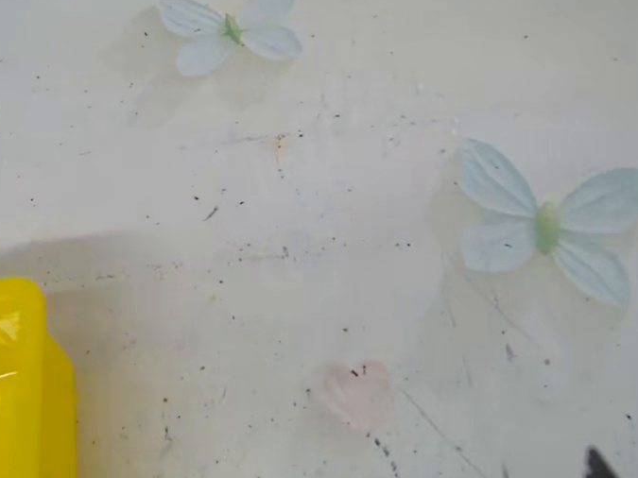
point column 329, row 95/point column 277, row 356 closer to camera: point column 277, row 356
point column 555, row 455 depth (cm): 32
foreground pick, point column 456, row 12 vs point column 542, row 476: point column 542, row 476
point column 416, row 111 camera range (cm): 41
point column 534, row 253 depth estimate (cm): 36
